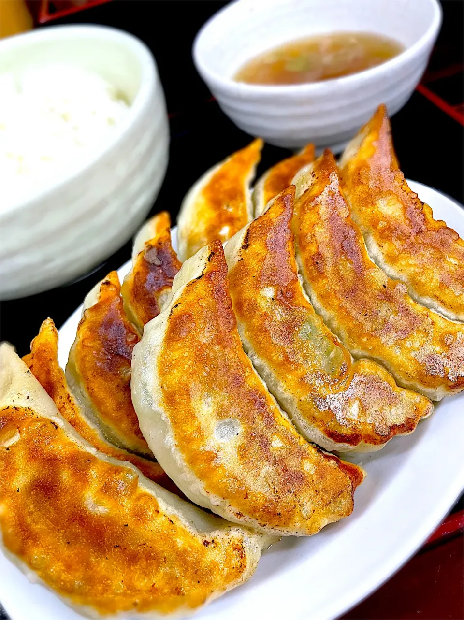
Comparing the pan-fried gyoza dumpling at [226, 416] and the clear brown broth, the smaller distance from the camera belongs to the pan-fried gyoza dumpling.
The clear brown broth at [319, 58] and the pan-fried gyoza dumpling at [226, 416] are 23.3 cm apart.
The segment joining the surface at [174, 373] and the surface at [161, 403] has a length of 1.0 cm.
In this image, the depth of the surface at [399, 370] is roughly 24.9 cm.
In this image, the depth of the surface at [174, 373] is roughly 23.4 cm.
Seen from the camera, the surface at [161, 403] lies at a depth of 23.3 cm.
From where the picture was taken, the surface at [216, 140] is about 42.2 cm away.
